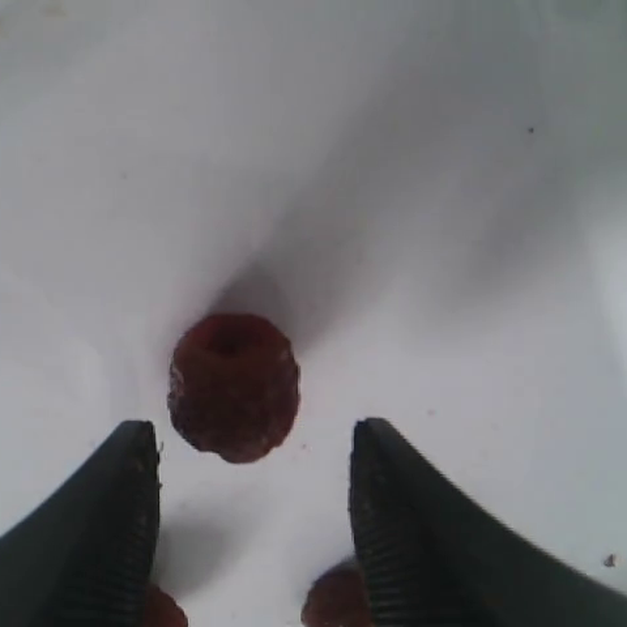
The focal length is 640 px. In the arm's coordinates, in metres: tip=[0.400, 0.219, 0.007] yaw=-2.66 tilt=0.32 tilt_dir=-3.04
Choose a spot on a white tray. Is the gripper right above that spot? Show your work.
White tray: pixel (422, 182)
Where the gripper would land: (254, 460)
Offset right in the image ~ 0.042 m
Offset up in the image ~ 0.045 m
Image right, in the arm's axes = (cos(yaw), sin(yaw)) = (cos(-2.66), sin(-2.66)) = (-0.886, -0.463)
Image up, in the arm's axes = (-sin(yaw), cos(yaw)) = (0.463, -0.886)
Move = offset right * image right + offset up * image up = 0.042 * (-0.886, -0.463) + 0.045 * (0.463, -0.886) = (-0.016, -0.059) m
New position = tip + move = (0.400, 0.219) + (-0.016, -0.059) = (0.384, 0.160) m
Length of the move = sqrt((-0.016)**2 + (-0.059)**2) = 0.061 m
Lined up (within 0.02 m)? 0.061 >= 0.02, so no
